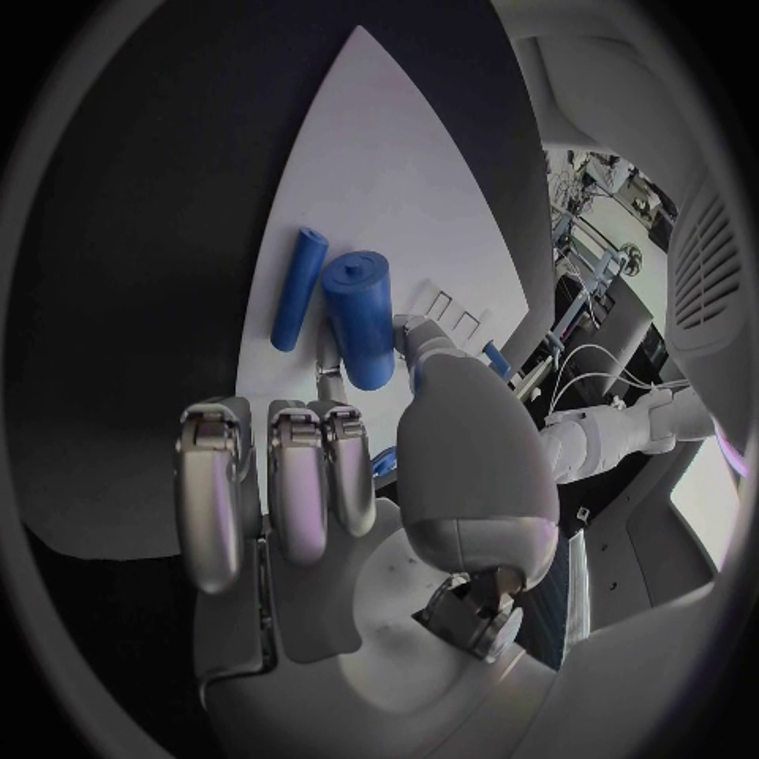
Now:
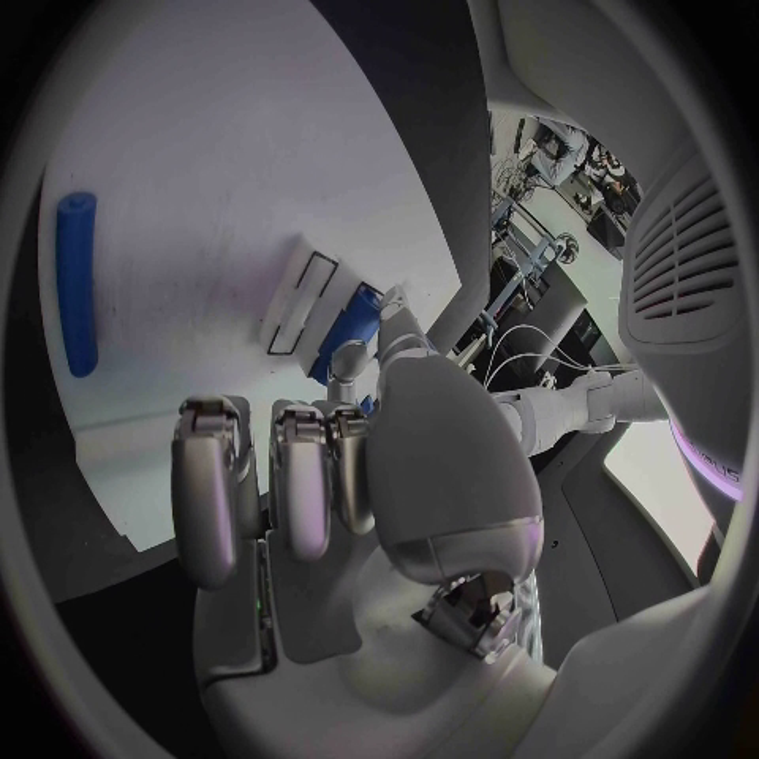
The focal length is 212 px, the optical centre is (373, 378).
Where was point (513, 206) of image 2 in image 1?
[573, 220]
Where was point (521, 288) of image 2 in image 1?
[586, 306]
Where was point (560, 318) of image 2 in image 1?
[627, 336]
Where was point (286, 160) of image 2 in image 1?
[425, 230]
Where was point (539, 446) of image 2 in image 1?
[603, 465]
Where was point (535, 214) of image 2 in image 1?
[596, 225]
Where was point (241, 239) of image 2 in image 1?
[394, 279]
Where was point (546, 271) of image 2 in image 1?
[611, 286]
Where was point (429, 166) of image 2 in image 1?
[505, 221]
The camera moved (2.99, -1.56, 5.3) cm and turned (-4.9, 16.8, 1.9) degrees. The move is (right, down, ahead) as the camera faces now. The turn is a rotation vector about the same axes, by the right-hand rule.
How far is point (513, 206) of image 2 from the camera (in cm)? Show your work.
Same point in image 1: (573, 220)
Lens distortion: too large to triangulate
Estimated depth ≈ 102.9 cm
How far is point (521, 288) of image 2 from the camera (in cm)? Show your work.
Same point in image 1: (586, 306)
Lens distortion: too large to triangulate
Estimated depth ≈ 119.2 cm
